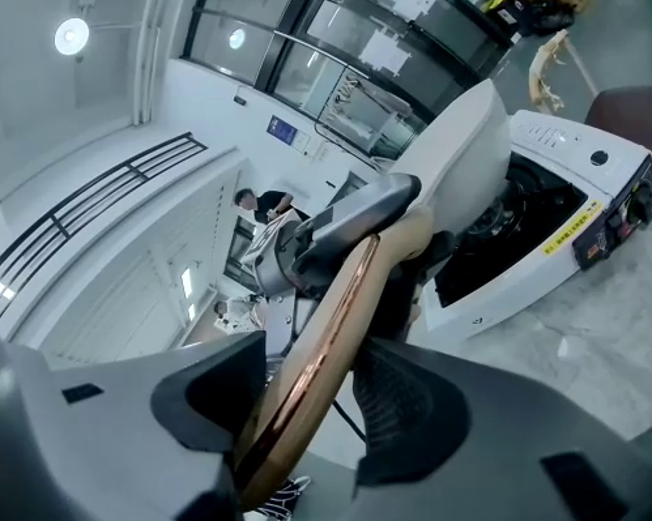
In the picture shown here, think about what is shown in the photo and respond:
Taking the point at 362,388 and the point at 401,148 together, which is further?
the point at 401,148

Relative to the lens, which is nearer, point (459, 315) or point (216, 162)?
point (459, 315)

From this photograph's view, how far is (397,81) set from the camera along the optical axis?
5.830 feet

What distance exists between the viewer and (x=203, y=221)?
9.928 feet

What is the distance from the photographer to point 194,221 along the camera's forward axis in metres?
2.761

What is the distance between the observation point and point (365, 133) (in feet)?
7.583

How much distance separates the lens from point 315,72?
74.56 inches

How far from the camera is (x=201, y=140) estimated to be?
2602 millimetres

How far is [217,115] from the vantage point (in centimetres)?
228.1

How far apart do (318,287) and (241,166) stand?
334.2 cm

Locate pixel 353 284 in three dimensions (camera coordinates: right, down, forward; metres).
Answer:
(0.013, 0.012, 0.097)

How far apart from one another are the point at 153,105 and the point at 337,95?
3319mm

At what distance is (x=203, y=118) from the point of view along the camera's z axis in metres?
2.324

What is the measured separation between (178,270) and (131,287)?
1068 millimetres

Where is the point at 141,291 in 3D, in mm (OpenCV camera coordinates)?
(-2708, 534, 2258)

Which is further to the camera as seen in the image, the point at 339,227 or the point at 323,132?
the point at 323,132

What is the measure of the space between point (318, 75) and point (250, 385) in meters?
3.041

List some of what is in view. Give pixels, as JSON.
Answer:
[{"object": "handle", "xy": [316, 357]}, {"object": "pan", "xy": [465, 161]}]
